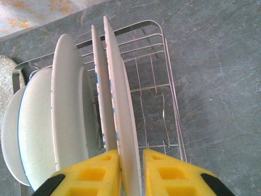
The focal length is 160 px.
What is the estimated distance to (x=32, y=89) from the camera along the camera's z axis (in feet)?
0.62

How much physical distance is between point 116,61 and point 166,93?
0.23 metres

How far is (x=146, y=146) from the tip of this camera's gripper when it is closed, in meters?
0.24

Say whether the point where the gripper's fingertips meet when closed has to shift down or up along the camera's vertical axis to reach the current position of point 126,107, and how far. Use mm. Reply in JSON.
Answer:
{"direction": "up", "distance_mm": 28}

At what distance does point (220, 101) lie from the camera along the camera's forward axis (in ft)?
0.92

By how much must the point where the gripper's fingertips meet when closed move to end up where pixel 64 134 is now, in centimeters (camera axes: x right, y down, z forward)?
(-4.9, -0.8, 2.1)

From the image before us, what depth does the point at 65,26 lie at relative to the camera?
0.41 metres

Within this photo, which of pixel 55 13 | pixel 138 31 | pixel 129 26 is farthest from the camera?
pixel 55 13

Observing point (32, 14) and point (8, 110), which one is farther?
point (32, 14)

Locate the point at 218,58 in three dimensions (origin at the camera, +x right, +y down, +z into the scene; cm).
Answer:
(15.4, -6.7, 28.1)

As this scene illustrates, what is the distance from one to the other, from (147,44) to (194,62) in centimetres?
10.0

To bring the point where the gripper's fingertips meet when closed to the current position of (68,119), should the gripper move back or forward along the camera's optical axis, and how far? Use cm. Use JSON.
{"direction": "forward", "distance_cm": 3.1}

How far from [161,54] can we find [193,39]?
6.3 cm

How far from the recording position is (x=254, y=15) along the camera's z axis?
26.2 centimetres

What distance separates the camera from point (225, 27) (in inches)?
10.92

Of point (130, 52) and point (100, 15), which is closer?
point (130, 52)

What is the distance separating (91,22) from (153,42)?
6.54 inches

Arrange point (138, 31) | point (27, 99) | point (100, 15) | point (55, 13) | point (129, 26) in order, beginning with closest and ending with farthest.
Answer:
point (27, 99) → point (129, 26) → point (138, 31) → point (100, 15) → point (55, 13)

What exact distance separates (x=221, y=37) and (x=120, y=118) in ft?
0.91

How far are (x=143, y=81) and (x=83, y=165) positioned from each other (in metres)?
0.27

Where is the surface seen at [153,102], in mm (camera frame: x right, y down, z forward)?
(42, 12, 323)

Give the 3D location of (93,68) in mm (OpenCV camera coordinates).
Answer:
(-91, -66, 374)

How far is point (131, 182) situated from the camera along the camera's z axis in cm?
9.0

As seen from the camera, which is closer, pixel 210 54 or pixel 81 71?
pixel 81 71

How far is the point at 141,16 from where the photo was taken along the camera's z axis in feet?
1.10

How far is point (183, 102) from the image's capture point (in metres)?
0.30

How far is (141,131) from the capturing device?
0.33 meters
